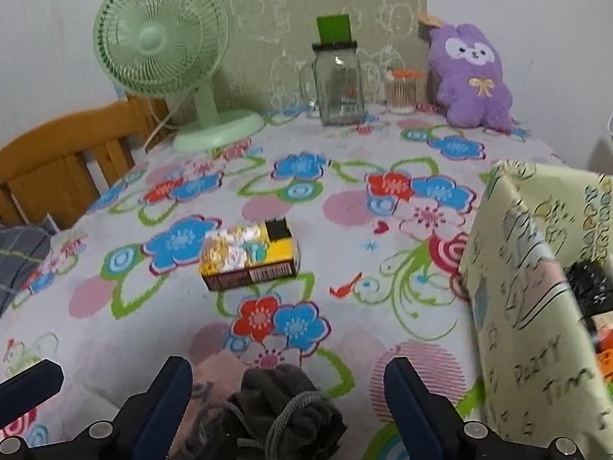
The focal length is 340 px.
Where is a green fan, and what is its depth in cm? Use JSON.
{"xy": [161, 30], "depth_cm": 34.6}
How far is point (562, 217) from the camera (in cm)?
15.5
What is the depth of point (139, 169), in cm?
52.0
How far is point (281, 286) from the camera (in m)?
0.256
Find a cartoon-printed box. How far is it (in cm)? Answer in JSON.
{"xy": [242, 255], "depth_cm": 25.3}
